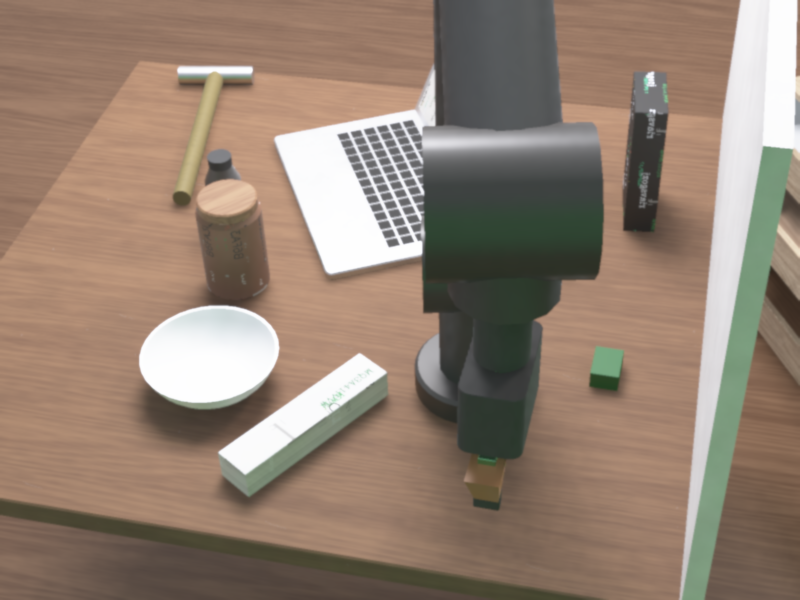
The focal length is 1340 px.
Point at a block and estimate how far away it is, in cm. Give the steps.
Location: (606, 368)
Edges: (603, 388), (609, 348)
Size in the image = sqrt((609 - 603)^2 + (388 - 348)^2) = 40 px
Actual size ≈ 4.8 cm
Depth = focal length * actual size / size in the image = 1340 * 4.8 / 40 = 160.8 cm
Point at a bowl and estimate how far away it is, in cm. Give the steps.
Location: (209, 356)
Edges: (140, 357), (276, 357)
Size in the image = 276 - 140 = 136 px
Actual size ≈ 15.2 cm
Depth = focal length * actual size / size in the image = 1340 * 15.2 / 136 = 149.8 cm
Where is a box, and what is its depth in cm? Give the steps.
Location: (645, 150)
Edges: (637, 231), (653, 72)
Size in the image = sqrt((653 - 637)^2 + (231 - 72)^2) = 160 px
Actual size ≈ 20.1 cm
Depth = focal length * actual size / size in the image = 1340 * 20.1 / 160 = 168.3 cm
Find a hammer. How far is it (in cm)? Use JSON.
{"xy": [204, 118], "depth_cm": 188.8}
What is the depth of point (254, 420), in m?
1.482
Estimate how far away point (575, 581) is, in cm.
130.7
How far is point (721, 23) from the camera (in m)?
3.461
